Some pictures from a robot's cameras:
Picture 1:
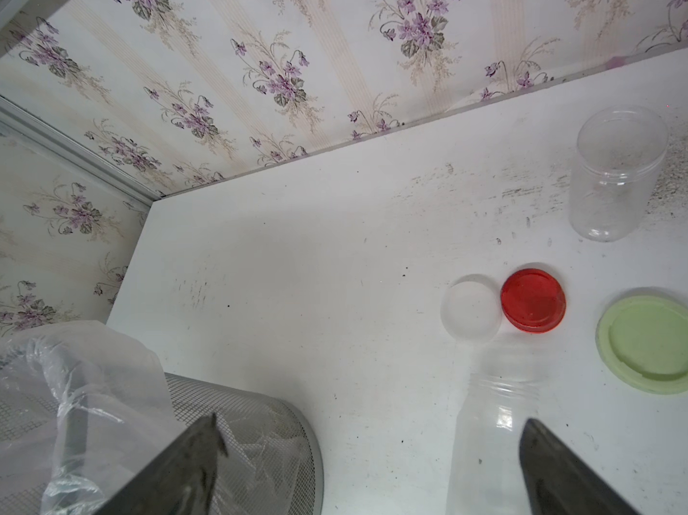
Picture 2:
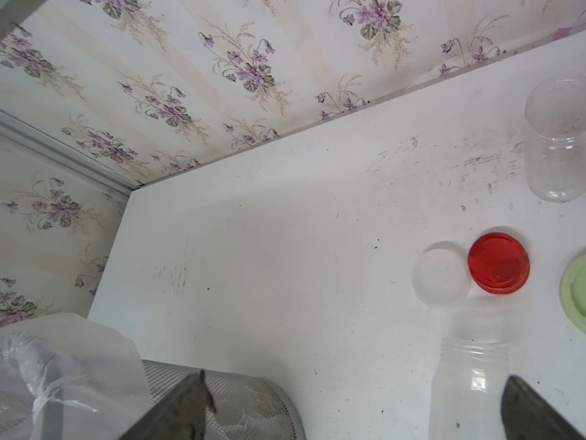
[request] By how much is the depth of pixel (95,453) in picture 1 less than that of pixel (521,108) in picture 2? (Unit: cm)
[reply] 19.1 cm
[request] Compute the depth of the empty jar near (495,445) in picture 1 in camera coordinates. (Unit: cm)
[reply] 31.3 cm
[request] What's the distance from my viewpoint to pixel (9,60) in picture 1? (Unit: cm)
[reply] 58.5 cm
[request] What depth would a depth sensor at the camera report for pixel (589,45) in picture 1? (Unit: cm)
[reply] 42.1 cm
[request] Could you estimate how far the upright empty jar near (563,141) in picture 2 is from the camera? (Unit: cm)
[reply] 23.4 cm
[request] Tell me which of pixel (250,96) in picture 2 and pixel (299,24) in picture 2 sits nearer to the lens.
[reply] pixel (299,24) in picture 2
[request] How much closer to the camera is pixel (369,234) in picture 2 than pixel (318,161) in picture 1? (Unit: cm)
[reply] 17.0 cm
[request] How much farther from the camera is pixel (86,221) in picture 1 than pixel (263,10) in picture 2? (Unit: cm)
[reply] 28.9 cm
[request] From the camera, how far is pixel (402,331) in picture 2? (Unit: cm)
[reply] 36.4 cm
